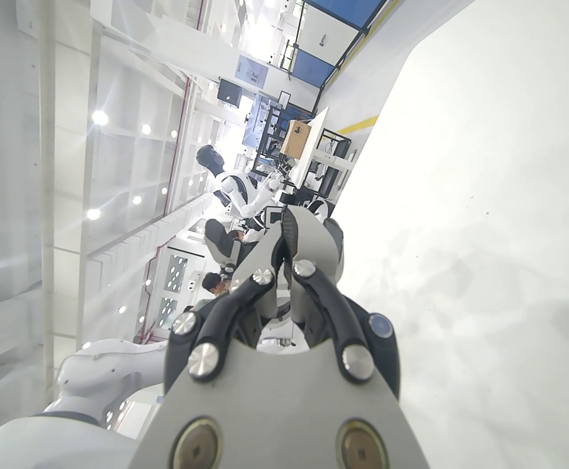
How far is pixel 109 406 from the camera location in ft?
1.292

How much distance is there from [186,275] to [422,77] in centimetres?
571.4

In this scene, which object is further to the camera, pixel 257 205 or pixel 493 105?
pixel 257 205

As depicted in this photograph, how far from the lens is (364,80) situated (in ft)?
8.502

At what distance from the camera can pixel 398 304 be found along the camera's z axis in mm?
280

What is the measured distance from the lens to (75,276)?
121.82 inches

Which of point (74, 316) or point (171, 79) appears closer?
point (74, 316)

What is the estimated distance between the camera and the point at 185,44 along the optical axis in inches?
122.98

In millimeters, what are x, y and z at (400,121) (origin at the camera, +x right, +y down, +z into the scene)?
(214, -205, 411)

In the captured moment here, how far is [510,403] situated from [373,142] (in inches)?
19.17

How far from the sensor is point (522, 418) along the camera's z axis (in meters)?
0.142

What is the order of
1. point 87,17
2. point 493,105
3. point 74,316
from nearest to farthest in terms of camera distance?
point 493,105 < point 87,17 < point 74,316

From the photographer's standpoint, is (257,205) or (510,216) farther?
(257,205)

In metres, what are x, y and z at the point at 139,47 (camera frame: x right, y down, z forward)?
(-2.231, -2.443, 2.794)

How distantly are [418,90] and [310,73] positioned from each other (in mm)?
4561

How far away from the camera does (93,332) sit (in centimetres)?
372.4

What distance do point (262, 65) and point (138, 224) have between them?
410.0cm

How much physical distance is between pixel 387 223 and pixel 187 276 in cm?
560.8

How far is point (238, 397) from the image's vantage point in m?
0.051

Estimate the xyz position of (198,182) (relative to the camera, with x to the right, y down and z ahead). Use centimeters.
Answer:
(-270.5, -104.2, 539.7)

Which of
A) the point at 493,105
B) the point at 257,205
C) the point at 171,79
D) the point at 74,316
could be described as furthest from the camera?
the point at 171,79

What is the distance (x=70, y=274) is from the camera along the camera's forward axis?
3071 mm

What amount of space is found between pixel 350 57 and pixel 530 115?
4.388 meters
